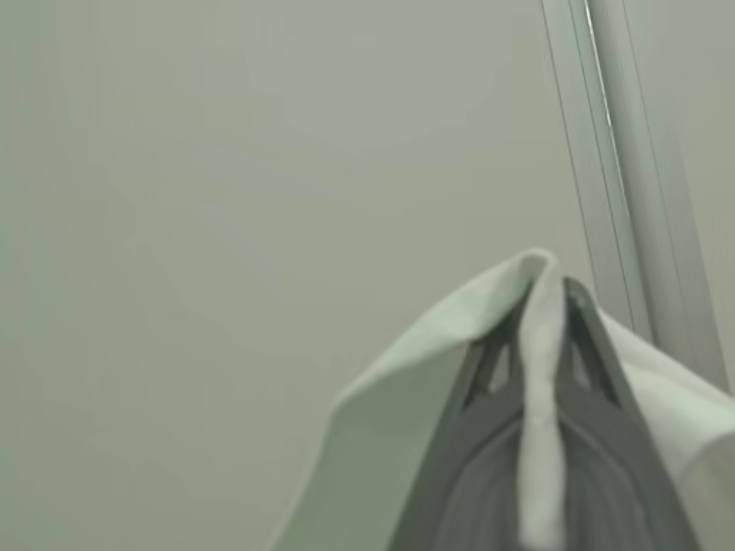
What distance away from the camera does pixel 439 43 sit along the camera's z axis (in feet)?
1.35

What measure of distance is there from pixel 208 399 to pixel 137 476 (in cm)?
5.3

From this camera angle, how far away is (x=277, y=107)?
1.354 ft

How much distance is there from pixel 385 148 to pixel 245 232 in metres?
0.09

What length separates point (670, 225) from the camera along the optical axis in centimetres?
39.8

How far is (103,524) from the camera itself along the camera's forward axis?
1.347 feet

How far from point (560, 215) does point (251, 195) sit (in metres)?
0.18

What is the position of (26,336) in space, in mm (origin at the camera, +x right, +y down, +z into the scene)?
(-172, 32, 416)

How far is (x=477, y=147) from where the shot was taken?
0.41 meters

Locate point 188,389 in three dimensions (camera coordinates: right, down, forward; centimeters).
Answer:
(-9.2, 6.1, 41.1)

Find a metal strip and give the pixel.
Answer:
(614, 47)

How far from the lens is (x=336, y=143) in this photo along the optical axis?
41.1 centimetres

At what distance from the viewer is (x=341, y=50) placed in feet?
1.35

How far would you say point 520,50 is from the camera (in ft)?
1.34

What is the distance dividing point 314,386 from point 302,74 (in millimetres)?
176
